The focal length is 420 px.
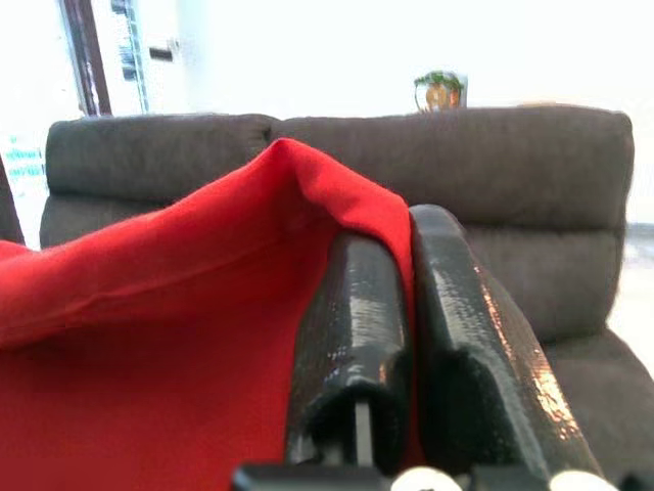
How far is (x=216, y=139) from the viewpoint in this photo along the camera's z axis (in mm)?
870

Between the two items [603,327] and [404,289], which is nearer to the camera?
[404,289]

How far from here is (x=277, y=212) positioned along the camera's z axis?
86 mm

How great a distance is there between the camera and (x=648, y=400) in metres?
0.562

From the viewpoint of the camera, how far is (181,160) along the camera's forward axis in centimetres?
88.6

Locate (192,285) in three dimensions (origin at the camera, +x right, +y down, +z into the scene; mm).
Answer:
(-31, 10, 94)

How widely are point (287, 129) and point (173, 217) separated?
0.782 metres

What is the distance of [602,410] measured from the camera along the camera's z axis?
1.770ft

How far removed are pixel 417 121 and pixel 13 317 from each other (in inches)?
29.26

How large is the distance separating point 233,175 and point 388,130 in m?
0.722

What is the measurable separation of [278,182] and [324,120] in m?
0.773

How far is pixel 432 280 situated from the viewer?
0.061 m

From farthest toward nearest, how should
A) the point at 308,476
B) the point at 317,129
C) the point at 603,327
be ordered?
the point at 317,129 → the point at 603,327 → the point at 308,476

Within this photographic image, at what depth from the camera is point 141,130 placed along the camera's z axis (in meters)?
0.933

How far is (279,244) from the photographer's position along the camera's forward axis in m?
0.091

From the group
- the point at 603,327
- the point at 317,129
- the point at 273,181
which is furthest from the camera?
the point at 317,129

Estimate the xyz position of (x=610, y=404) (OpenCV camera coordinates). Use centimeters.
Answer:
(38.3, 22.2, 55.0)

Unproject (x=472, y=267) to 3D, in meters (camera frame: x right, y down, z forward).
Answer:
(0.023, 0.004, 0.064)

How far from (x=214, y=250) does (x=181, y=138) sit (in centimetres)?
88.2

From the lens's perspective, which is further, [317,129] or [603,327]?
[317,129]

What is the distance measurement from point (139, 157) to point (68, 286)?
3.027ft

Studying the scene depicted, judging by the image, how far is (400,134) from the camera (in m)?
0.760

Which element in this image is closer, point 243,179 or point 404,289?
point 404,289
